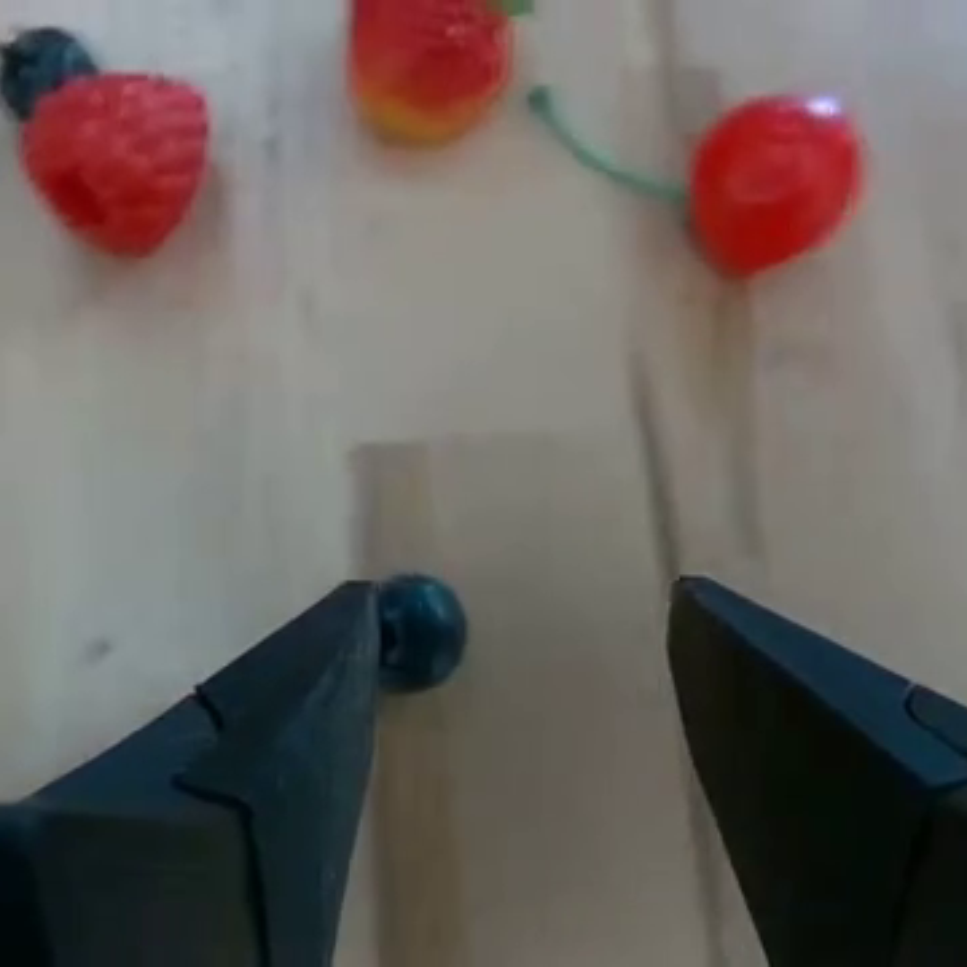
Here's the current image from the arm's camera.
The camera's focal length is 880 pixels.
1. Would moving the cherry at column 774, row 183 rightward in the camera view bring it horizontally closer to the raspberry?
No
2. After the wrist spins the camera half a turn around its viewing axis, where would the cherry at column 774, row 183 be relative to the raspberry: left or right?
Left
